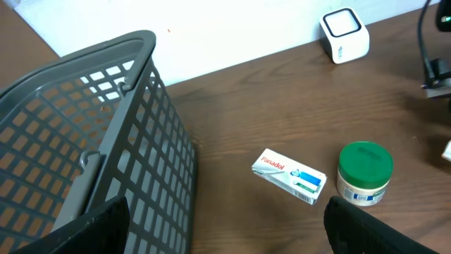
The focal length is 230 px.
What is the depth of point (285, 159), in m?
0.413
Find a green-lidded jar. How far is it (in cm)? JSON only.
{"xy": [365, 165], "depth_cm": 30.7}
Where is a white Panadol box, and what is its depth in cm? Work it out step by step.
Location: (289, 173)
Endpoints: (258, 159), (320, 190)
Apparent size = sqrt((320 - 258)^2 + (190 - 159)^2) = 69 px
Real size: about 11.9 cm
Depth = focal length * real size / apparent size = 230 * 11.9 / 69 = 39.7 cm
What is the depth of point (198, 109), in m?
0.632
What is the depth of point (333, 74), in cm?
55.8
